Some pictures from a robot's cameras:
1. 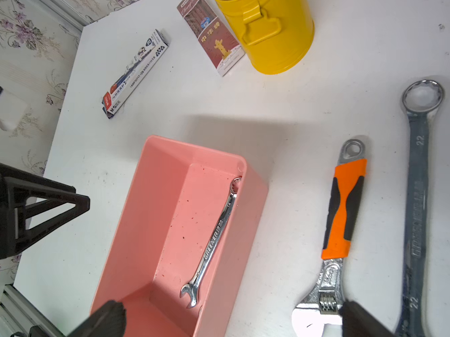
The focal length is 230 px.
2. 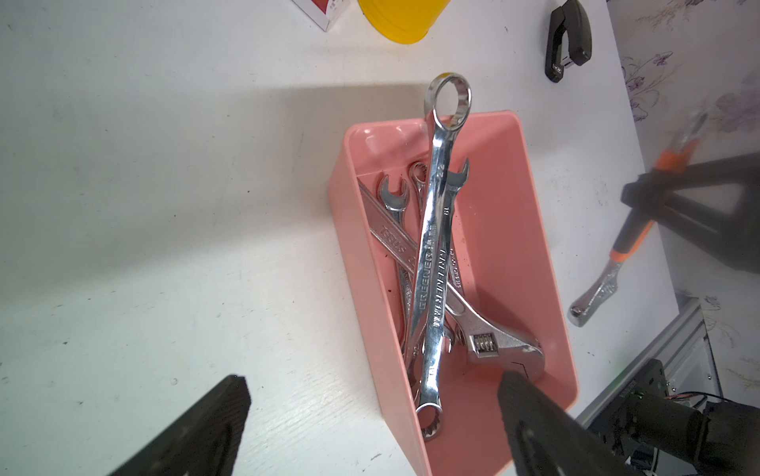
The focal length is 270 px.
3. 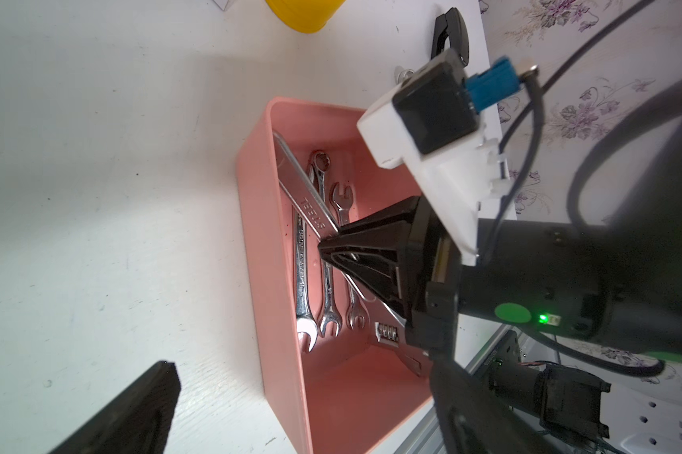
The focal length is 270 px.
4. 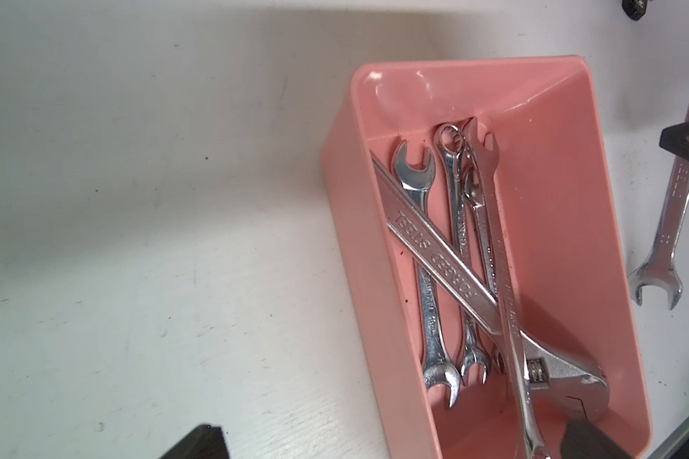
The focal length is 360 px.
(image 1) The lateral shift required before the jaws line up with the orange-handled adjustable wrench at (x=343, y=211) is 5 inches right.
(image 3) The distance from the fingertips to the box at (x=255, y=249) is 5 inches.
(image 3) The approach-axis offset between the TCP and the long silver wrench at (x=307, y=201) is 5 inches.
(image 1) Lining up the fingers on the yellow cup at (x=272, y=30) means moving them 2 inches right and 5 inches up.
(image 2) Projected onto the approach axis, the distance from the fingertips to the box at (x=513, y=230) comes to 6 inches.
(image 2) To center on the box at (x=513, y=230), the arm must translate right.
